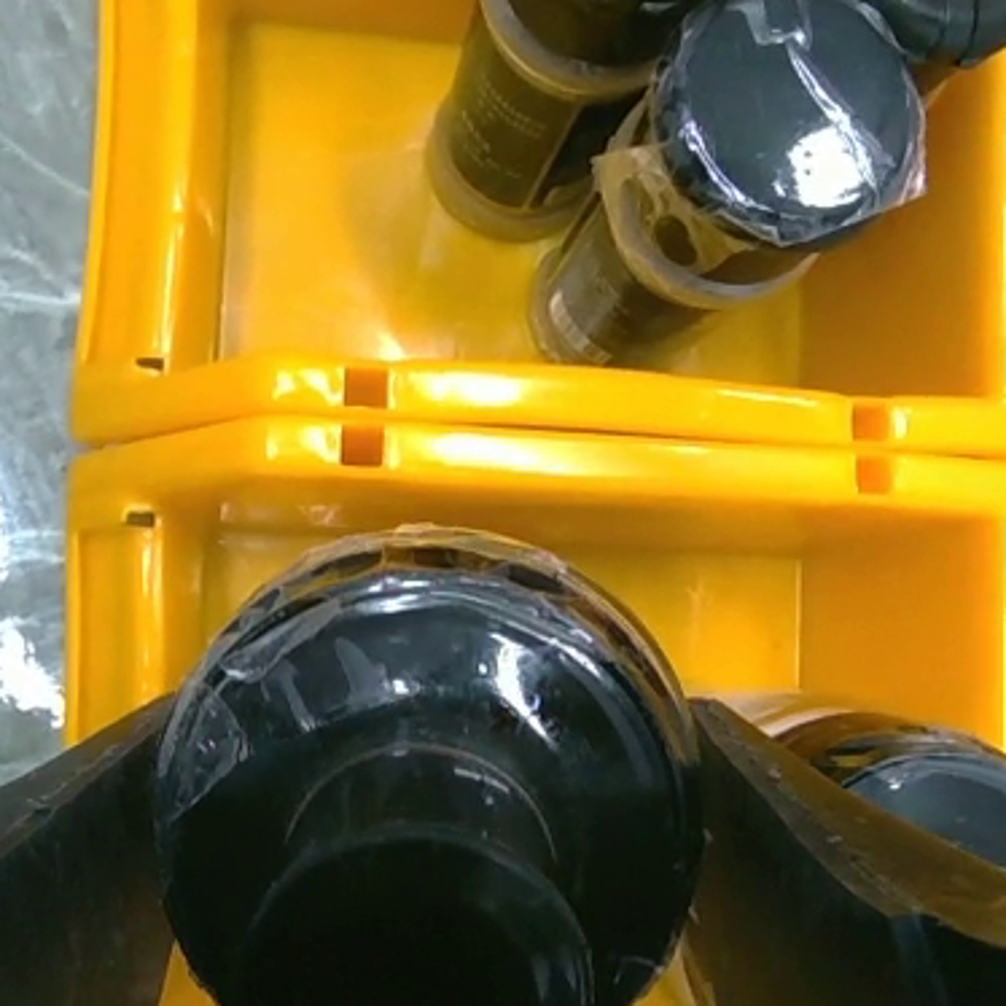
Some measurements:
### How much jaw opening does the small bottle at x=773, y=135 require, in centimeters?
3.7 cm

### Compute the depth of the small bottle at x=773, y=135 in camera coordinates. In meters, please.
0.152 m

